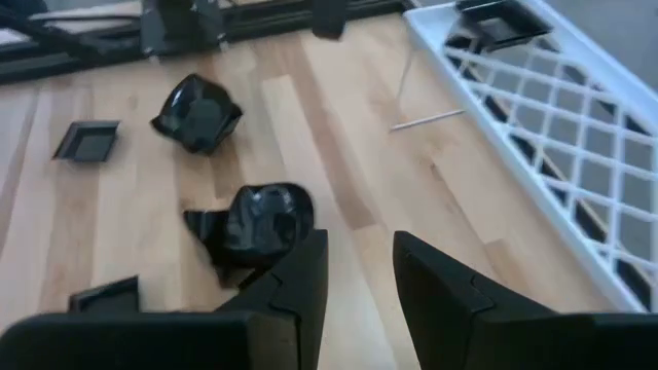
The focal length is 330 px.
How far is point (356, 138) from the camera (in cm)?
43.4
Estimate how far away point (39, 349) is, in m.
0.035
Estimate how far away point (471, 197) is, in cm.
38.5
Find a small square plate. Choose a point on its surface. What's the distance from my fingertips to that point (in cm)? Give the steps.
Where the fingertips would meet: pixel (362, 242), depth: about 10.9 cm
Small square plate: pixel (87, 142), depth: about 41.6 cm
Ahead = object depth - fingertip depth = 41.6 - 10.9 = 30.7 cm
Right of the fingertips: about -31.7 cm
Down from the fingertips: about -7.4 cm
Total distance = sqrt(ahead^2 + right^2 + down^2) = sqrt(30.7^2 + (-31.7)^2 + (-7.4)^2) = 44.7 cm
